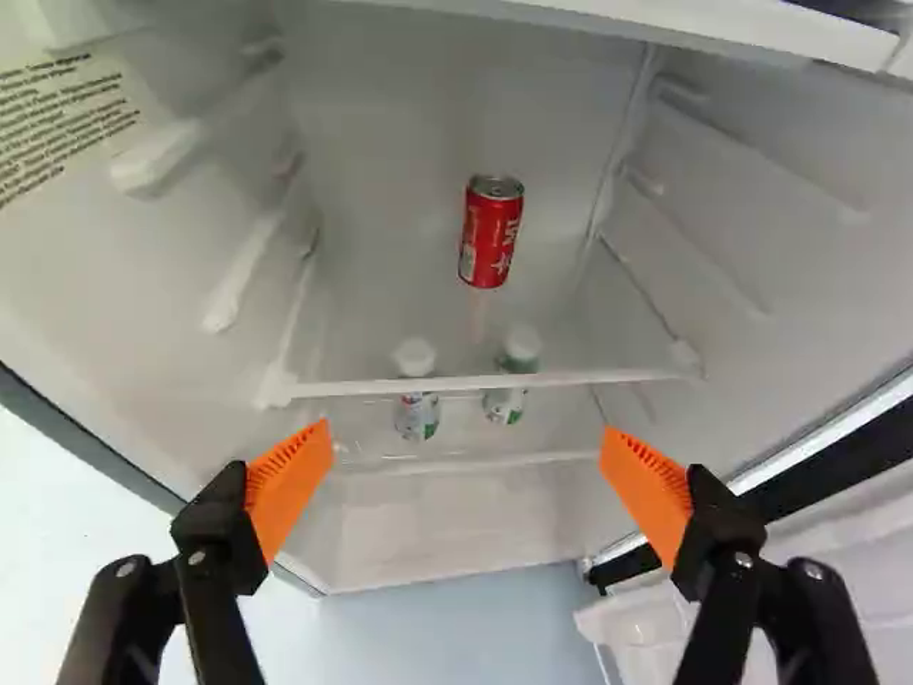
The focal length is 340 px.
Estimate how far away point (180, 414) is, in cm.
17.5
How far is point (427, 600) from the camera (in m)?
0.523
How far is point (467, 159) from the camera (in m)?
0.411
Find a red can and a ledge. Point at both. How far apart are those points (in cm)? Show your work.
Red can: pixel (490, 233), depth ≈ 33.6 cm
Ledge: pixel (686, 22), depth ≈ 13.6 cm
Gap in the image plane ≈ 7.3 cm
Depth gap = 33.6 - 13.6 = 20.0 cm
Distance = √(gap in the image plane² + depth gap²) = √(7.3² + 20.0²) = 21.3 cm
